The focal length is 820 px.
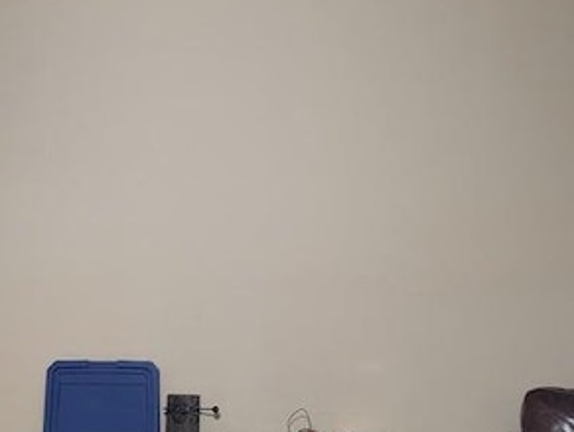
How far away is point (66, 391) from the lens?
364cm

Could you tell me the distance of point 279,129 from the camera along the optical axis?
12.1 ft

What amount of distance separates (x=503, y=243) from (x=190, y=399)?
1524 mm

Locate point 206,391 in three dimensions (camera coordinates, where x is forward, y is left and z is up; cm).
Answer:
(364, 37, -79)

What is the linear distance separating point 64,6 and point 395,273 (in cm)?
192

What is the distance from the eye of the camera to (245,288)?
3650 mm

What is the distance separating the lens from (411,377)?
357cm

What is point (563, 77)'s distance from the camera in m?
3.59

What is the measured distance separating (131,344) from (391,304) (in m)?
1.18

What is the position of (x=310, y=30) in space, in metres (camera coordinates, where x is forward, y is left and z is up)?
(3.69, -0.10, 0.81)

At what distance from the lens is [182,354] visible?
366 centimetres

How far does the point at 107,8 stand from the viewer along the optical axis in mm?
3760

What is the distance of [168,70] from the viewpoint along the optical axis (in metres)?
3.74

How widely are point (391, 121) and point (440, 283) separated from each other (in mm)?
732

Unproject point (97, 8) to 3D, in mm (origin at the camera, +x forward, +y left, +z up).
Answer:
(3763, 865, 938)

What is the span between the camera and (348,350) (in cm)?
360

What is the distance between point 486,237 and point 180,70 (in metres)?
1.54

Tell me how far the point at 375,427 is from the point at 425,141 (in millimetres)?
1260
